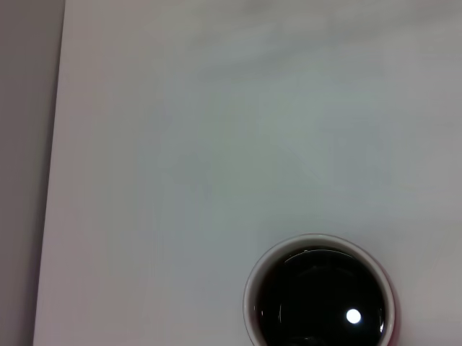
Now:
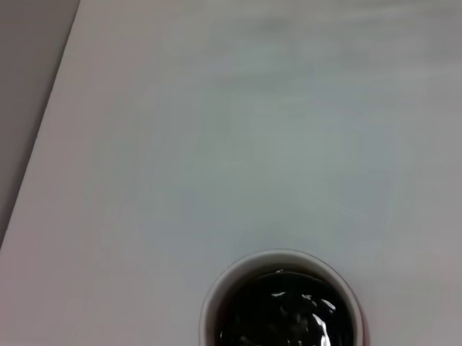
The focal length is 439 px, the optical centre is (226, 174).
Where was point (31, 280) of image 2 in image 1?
[74, 288]
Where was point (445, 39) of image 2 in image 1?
out of view
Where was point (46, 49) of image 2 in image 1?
[42, 62]
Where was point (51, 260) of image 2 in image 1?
[89, 267]
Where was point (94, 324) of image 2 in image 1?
[140, 320]
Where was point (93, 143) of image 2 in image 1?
[106, 149]
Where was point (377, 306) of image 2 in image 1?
[401, 267]
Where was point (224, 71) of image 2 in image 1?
[220, 58]
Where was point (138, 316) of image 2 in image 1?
[179, 307]
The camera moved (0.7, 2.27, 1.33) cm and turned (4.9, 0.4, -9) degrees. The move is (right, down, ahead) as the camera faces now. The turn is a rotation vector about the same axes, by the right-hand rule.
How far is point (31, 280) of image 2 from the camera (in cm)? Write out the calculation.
Same point in image 1: (74, 288)
Lens distortion: small
With the camera's turn undone = (74, 288) rotated by (-4.9, -0.4, 9) degrees = (47, 303)
Shift in y = 303 - 280 = 23 px
Pixels from centre = 303 - 174 = 129 px
Depth = (focal length * move down - pixels from centre * move ahead) / shift = (439 * 2.27 - 129 * 1.33) / 23 = (996.53 - 171.57) / 23 = 824.96 / 23 = 35.9 cm
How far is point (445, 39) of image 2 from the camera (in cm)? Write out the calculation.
Same point in image 1: out of view, so can't triangulate
Depth by eye ~ 36.7 cm
